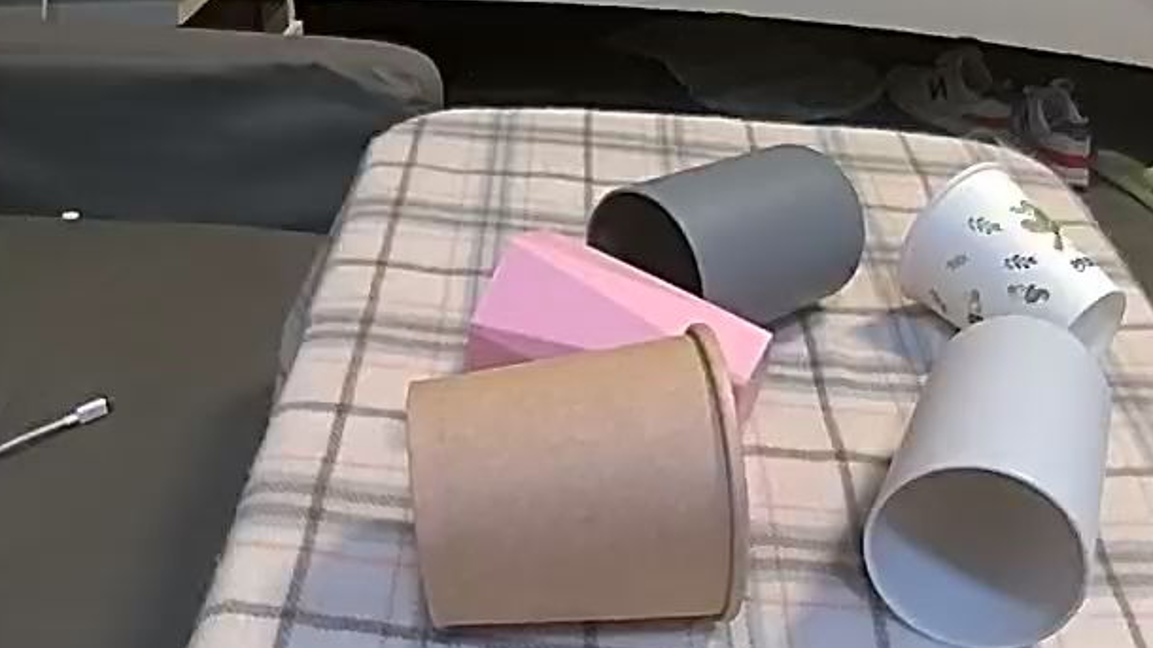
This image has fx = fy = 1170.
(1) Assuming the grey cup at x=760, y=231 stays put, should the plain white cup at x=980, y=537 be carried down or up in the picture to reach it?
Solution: Up.
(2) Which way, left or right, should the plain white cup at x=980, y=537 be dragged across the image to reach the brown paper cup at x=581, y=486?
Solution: Left.
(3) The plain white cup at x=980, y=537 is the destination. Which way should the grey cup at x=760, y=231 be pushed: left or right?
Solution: Right.
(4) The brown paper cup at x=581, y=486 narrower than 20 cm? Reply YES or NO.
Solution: YES.
